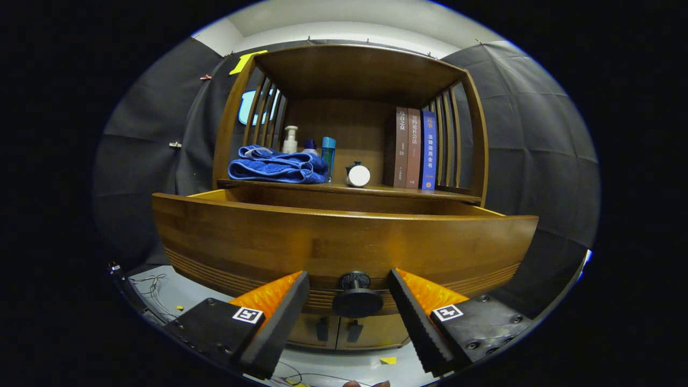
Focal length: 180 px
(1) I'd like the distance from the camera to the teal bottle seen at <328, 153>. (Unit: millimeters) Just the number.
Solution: 469
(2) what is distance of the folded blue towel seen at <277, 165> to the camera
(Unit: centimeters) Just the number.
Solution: 28.2
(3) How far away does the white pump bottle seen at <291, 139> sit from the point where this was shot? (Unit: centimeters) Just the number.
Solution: 46.7
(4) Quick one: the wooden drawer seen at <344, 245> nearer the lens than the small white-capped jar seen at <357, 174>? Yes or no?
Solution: Yes.
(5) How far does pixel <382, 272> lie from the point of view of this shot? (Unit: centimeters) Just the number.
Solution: 13.6
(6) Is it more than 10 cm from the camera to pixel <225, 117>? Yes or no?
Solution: Yes.
